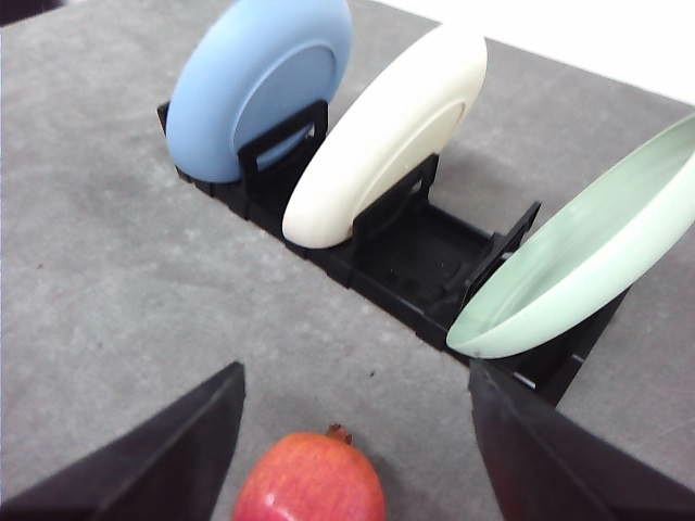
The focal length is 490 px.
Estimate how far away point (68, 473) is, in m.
0.07
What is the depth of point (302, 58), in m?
0.38
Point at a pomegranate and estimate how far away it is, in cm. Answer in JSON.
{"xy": [312, 477], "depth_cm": 24.0}
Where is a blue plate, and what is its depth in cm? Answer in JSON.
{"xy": [272, 59], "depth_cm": 34.9}
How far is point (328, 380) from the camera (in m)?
0.35
